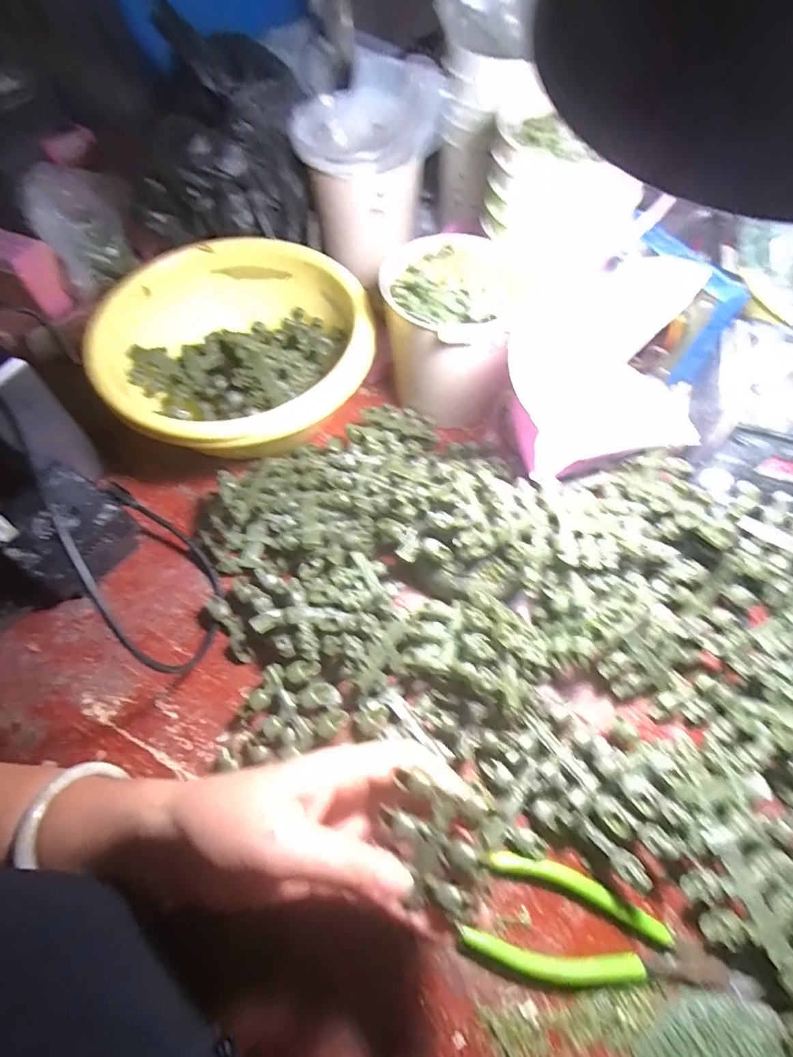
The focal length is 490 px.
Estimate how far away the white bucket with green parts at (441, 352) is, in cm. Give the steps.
Opposite edges: (449, 233), (449, 429)
Physical span across the view: about 16.9 cm
Apparent span = 429 - 233 = 196 px
Depth = focal length * physical span / apparent span = 490 * 16.9 / 196 = 42.2 cm
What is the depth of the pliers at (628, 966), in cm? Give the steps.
Opposite edges: (489, 869), (759, 987)
Physical span across the view: about 16.5 cm
Apparent span = sqrt((759 - 489)^2 + (987 - 869)^2) = 295 px
Depth = focal length * physical span / apparent span = 490 * 16.5 / 295 = 27.4 cm
